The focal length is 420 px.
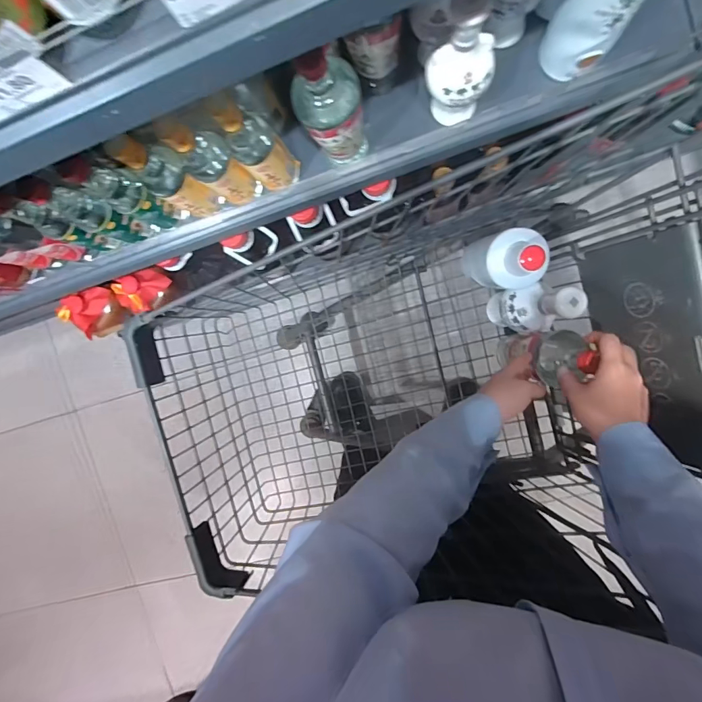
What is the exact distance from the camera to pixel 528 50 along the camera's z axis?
0.57 m

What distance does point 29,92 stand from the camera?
11.75 inches

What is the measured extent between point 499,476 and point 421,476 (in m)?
0.39

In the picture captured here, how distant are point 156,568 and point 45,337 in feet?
2.73

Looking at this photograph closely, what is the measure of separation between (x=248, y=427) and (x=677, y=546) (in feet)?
1.90

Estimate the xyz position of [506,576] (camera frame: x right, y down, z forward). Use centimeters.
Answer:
(17.2, 25.1, 47.0)

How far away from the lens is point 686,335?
1.418ft

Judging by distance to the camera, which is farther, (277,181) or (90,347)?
(90,347)

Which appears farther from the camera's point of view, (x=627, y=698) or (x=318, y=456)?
(x=318, y=456)

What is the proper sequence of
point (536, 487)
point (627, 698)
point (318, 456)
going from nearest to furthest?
point (627, 698)
point (536, 487)
point (318, 456)

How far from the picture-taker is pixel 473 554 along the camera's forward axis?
1.679ft

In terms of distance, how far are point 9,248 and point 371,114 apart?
1.756ft

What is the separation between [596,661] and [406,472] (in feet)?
0.59

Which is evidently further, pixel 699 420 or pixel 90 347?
pixel 90 347

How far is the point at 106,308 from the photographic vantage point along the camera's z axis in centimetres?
94.4

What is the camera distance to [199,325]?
0.66 m

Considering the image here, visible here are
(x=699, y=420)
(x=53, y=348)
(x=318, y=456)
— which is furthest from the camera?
(x=53, y=348)

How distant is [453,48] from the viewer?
1.522ft

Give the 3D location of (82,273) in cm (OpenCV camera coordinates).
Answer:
(-44.0, -12.6, 68.5)

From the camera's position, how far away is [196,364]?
62.2 cm

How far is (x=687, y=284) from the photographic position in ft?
1.37

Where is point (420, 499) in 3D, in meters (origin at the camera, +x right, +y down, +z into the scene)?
(0.058, 0.126, 0.360)

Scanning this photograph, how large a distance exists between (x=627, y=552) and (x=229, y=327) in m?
0.61
